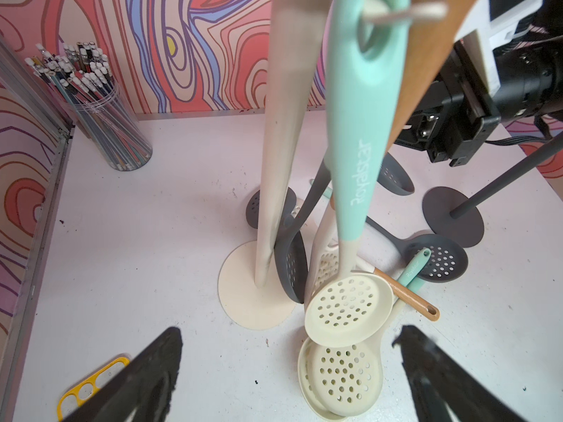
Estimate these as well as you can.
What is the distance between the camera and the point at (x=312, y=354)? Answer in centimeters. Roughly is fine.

33

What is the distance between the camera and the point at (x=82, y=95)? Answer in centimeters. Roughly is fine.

34

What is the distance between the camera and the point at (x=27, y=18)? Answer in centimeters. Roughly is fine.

39

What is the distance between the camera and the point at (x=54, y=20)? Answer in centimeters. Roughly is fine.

40

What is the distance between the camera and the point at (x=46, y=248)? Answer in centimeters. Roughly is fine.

41

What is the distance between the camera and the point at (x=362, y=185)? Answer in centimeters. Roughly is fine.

9

